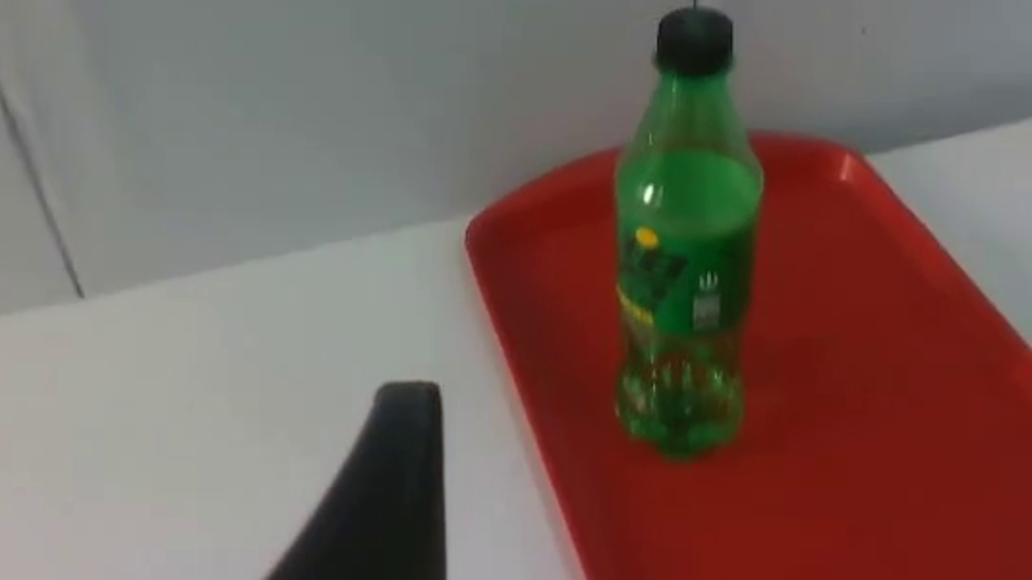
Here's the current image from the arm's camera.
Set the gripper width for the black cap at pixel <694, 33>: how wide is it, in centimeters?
2.7 centimeters
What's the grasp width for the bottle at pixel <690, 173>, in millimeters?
55 millimeters
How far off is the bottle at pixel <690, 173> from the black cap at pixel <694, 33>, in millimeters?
61 millimeters
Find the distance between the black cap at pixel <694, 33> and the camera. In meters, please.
0.453 meters
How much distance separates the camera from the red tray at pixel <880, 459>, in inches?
22.6 inches
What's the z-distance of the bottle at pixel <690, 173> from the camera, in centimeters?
48.1 centimeters
